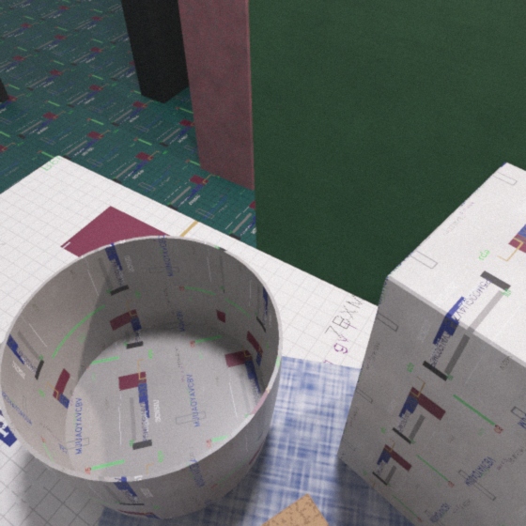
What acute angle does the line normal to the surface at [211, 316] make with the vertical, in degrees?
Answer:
83
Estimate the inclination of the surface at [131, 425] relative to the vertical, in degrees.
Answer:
90
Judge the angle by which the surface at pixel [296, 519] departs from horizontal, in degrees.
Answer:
0
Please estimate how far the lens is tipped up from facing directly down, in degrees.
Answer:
41
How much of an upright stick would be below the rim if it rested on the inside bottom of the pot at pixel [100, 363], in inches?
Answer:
2.7
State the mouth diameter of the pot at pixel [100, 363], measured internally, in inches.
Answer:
4.7
